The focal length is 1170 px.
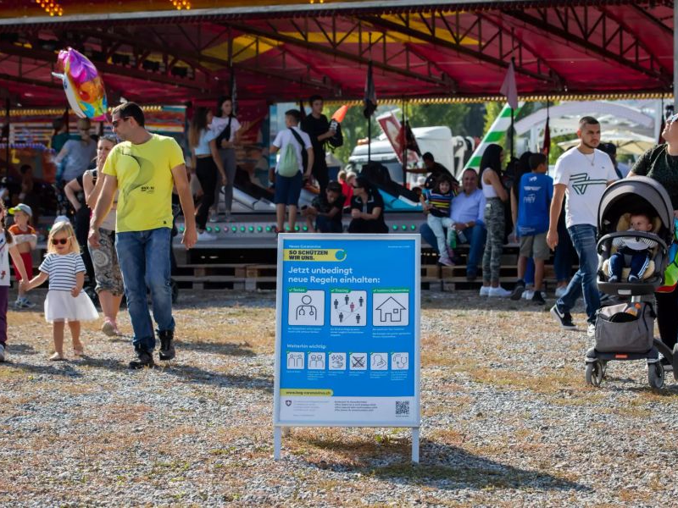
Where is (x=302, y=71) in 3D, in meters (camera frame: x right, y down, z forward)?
(-0.67, -3.34, 21.43)

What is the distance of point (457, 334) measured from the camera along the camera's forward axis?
10.2m

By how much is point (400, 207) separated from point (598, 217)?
1165 centimetres

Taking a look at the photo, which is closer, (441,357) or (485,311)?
(441,357)

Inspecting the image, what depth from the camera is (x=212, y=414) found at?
6.60 metres

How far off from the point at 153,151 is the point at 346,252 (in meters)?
2.96

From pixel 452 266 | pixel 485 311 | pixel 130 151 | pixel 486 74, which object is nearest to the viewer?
pixel 130 151

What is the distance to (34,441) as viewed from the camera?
5943 mm

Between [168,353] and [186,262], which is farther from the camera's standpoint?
[186,262]

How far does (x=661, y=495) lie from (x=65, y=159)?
41.4ft

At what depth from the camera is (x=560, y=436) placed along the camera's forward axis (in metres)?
5.94

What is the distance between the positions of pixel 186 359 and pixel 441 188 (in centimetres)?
662

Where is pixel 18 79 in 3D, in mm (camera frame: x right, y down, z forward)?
(-5829, -3180, 21317)

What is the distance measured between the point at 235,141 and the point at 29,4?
6133mm

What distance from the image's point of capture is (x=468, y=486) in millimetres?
4976

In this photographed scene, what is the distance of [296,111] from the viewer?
15.8 m

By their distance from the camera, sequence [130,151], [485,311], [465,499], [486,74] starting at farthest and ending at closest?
[486,74], [485,311], [130,151], [465,499]

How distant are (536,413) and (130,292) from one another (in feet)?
10.0

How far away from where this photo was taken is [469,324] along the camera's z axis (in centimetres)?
1094

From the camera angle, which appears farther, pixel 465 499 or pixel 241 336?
pixel 241 336

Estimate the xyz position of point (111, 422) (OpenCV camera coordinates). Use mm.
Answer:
(-1238, 915, 6378)

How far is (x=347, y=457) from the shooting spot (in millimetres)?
5539

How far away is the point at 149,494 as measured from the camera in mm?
4894
